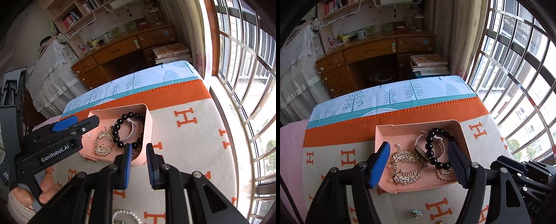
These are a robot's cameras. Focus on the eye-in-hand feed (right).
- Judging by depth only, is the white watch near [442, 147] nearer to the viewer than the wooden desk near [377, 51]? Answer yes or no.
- yes
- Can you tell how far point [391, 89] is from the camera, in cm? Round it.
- Roughly 35 cm.
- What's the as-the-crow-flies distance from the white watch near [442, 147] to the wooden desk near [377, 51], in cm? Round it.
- That's roughly 91 cm.
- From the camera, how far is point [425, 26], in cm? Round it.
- 85 cm.
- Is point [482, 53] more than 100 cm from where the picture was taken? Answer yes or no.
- no
